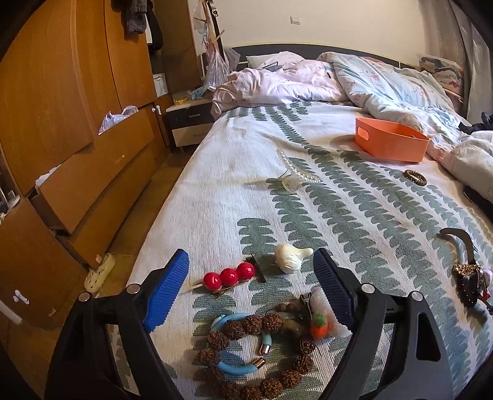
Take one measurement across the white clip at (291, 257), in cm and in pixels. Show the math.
True size ≈ 2.9 cm
Opposite edges: (289, 274), (294, 246)
Apparent size = √((294 − 289)² + (274 − 246)²) = 28 px
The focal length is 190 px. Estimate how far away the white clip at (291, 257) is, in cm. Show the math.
Distance = focal length × true size / apparent size = 190 × 2.9 / 28 = 19.7 cm
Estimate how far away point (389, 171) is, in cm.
30.5
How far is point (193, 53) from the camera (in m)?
1.26
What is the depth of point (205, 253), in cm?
22.9
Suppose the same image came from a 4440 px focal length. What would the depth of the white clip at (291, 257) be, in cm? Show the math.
Distance = focal length × true size / apparent size = 4440 × 2.9 / 28 = 459.9 cm
